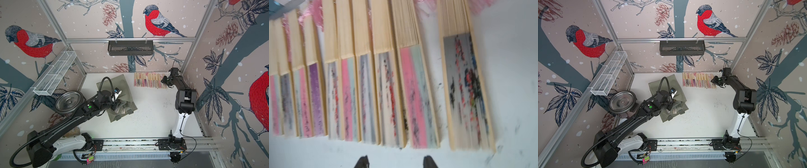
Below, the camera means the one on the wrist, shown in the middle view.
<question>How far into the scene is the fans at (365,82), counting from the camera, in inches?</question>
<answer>7.8 in</answer>
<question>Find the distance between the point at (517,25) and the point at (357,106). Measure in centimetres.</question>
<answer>19.0 cm</answer>
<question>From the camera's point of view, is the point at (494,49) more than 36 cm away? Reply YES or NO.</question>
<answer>NO</answer>
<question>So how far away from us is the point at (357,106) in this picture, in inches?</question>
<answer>8.0 in</answer>
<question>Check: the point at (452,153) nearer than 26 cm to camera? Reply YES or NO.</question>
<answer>YES</answer>
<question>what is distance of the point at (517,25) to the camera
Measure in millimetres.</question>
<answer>147 mm</answer>
